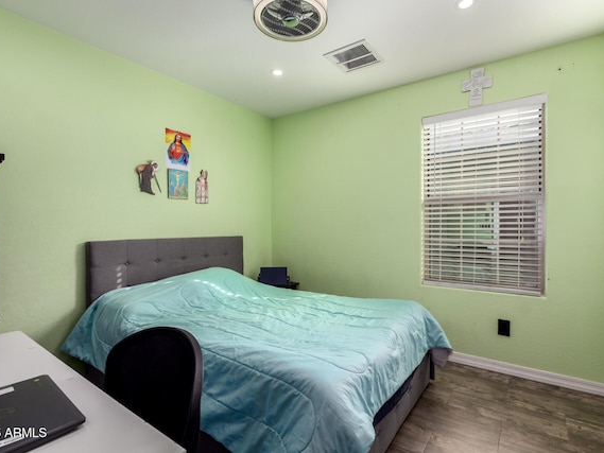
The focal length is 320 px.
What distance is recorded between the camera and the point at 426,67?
273 centimetres

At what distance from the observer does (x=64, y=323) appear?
7.66 feet

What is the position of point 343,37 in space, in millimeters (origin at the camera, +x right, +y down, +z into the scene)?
(301, -1362, 2287)

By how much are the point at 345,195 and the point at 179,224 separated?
67.7 inches

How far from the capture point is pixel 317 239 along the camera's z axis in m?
3.69

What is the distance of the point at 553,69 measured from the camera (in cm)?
242

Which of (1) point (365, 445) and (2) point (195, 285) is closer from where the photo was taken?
(1) point (365, 445)

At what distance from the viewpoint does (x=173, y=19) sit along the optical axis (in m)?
2.13

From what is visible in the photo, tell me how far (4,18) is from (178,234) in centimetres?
184

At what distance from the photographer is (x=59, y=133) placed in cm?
230

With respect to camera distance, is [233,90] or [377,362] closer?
[377,362]

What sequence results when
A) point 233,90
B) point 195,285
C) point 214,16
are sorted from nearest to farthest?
1. point 214,16
2. point 195,285
3. point 233,90

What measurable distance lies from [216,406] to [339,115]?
3.01m

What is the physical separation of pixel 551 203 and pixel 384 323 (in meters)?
1.70

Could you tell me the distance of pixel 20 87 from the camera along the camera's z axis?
214 cm

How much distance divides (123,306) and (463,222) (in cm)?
281

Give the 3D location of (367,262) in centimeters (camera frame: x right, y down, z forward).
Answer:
(70, 38, 334)

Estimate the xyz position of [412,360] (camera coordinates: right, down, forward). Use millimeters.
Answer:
(677, 818, 1927)

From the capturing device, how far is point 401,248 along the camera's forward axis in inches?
123

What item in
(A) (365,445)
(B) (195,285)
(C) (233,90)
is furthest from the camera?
(C) (233,90)

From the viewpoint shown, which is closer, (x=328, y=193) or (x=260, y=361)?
(x=260, y=361)

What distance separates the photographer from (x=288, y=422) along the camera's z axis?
130 centimetres

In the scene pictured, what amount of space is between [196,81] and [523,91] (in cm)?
284
